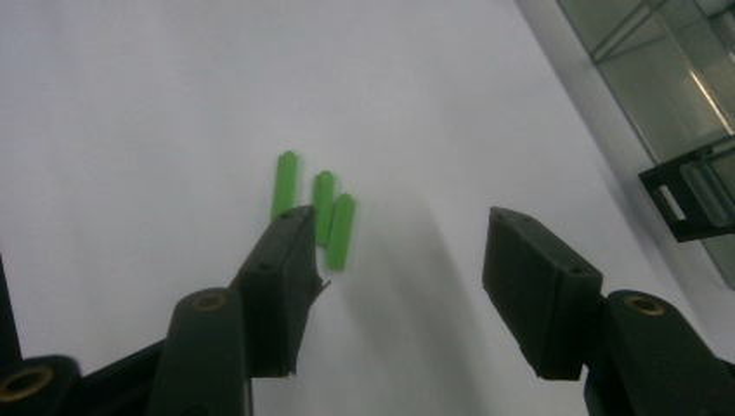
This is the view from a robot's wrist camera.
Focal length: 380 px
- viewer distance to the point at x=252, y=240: 0.128 metres.
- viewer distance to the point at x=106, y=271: 0.125 metres.
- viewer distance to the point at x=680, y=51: 0.109 metres.
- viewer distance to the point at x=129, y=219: 0.129 metres.
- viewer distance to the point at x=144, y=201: 0.130 metres.
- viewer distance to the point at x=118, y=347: 0.121 metres.
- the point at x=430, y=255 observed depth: 0.129 metres.
